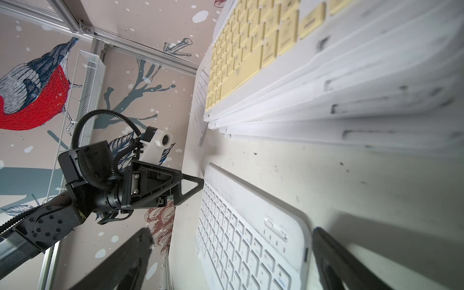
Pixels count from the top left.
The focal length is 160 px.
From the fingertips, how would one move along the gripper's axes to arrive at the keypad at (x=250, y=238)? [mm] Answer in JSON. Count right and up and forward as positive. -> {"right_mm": 19, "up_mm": -65, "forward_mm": 44}
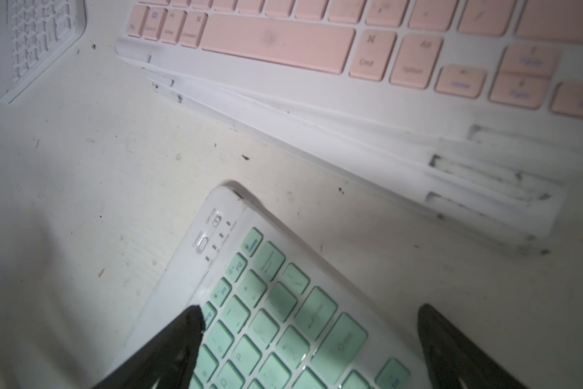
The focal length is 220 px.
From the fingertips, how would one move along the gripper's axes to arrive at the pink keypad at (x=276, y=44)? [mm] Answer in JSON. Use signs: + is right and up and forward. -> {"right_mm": -17, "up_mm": 100, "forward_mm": 57}
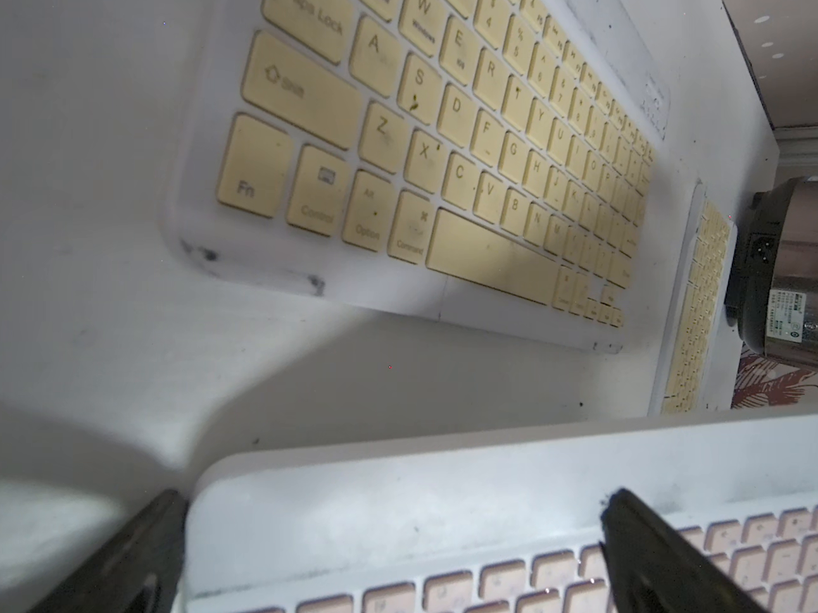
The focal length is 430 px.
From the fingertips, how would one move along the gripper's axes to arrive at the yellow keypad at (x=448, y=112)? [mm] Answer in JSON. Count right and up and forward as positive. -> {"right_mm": 16, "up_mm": 69, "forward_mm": 73}
